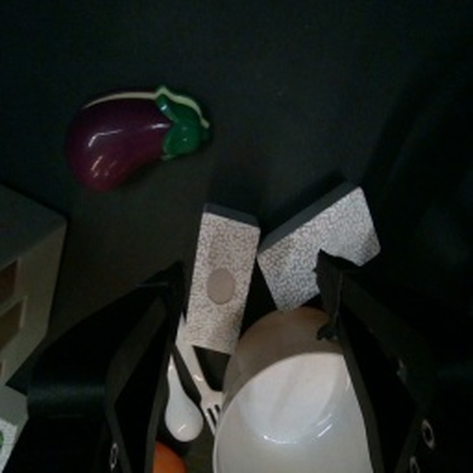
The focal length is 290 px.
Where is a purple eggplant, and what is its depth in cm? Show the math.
Pixel: (111, 137)
Opposite edges: (67, 160), (195, 102)
Apparent size = √((195 - 67)² + (160 - 102)²) = 141 px
Physical size ≈ 7.4 cm
Depth = focal length · physical size / apparent size = 290 · 7.4 / 141 = 15.2 cm
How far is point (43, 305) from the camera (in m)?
0.196
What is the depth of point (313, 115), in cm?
18.1
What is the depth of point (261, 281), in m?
0.207
